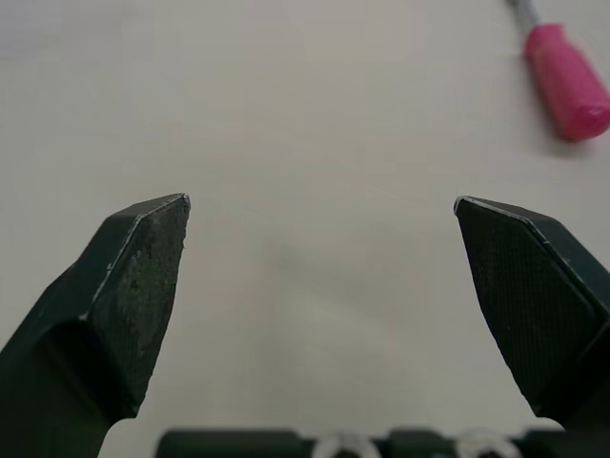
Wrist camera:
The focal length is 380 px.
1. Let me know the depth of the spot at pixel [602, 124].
Somewhere near 17.9 cm.
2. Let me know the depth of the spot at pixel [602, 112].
Somewhere near 17.9 cm.
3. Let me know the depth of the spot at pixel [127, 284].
Somewhere near 6.2 cm.
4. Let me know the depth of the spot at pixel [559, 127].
Somewhere near 19.6 cm.
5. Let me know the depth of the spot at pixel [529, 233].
Somewhere near 6.8 cm.
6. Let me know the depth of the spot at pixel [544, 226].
Somewhere near 6.8 cm.
